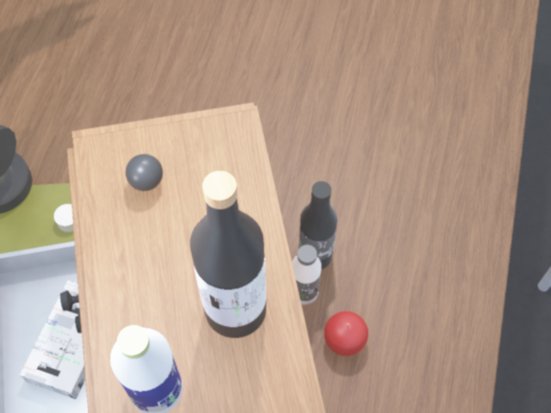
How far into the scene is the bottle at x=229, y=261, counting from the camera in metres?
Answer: 0.78
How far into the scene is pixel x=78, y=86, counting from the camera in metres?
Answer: 1.58
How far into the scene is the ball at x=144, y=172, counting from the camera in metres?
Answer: 1.02
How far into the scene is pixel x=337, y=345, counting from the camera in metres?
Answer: 1.27
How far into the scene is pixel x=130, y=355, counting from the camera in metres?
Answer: 0.77
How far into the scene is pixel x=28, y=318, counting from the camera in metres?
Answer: 1.33
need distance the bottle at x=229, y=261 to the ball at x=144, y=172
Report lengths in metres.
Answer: 0.28
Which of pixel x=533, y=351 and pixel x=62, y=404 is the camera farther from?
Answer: pixel x=533, y=351
